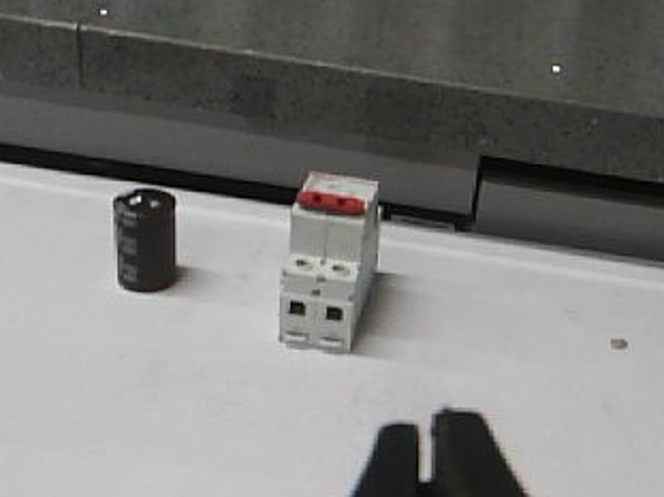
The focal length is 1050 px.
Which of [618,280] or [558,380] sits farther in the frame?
[618,280]

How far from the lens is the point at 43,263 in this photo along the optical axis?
1.832ft

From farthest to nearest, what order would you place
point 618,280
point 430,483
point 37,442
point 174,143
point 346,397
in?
point 174,143, point 618,280, point 346,397, point 37,442, point 430,483

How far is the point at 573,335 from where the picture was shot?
1.732 ft

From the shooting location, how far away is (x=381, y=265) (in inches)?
22.59

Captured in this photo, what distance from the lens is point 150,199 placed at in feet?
1.730

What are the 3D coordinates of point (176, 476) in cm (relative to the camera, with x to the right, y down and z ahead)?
(-6.1, 9.0, 42.9)

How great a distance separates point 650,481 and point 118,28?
36.2 cm

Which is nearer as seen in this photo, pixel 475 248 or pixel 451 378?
pixel 451 378

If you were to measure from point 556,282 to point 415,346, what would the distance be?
104mm

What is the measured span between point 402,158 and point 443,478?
50.7 cm

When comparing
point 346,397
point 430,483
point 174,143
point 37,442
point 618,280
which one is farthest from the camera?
point 174,143

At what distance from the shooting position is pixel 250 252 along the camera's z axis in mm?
579

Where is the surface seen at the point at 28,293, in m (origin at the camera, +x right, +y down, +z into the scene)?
(-0.148, 0.022, 0.535)

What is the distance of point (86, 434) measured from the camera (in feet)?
1.472

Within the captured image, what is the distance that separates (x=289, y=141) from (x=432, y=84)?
0.097 metres

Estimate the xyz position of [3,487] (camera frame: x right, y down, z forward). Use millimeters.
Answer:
(-124, 91, 420)

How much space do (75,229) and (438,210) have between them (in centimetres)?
20.3

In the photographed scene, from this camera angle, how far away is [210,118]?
618 millimetres

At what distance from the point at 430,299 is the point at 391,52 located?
5.69 inches

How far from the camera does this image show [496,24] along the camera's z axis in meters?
0.646

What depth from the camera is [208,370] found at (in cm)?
48.9
